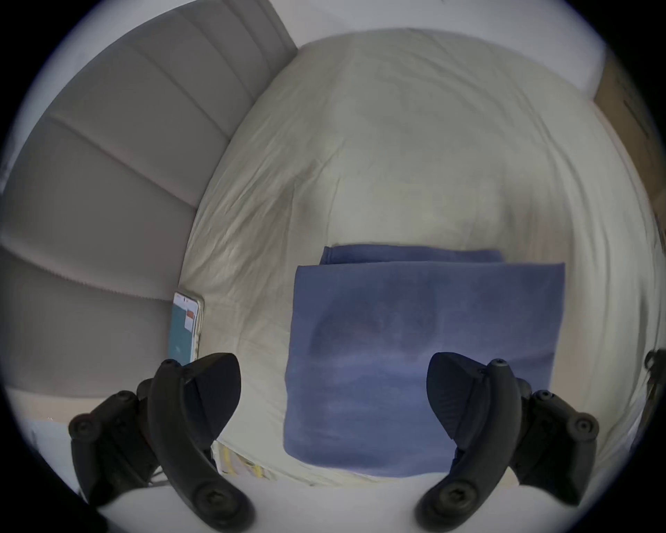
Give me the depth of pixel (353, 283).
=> approximately 17.9cm
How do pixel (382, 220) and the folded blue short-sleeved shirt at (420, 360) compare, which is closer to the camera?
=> the folded blue short-sleeved shirt at (420, 360)
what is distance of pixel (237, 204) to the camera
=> approximately 25.9cm
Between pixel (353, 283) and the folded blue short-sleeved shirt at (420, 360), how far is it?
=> approximately 9.2cm
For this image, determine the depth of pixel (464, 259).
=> approximately 16.3cm
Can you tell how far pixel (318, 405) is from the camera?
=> approximately 15.8cm
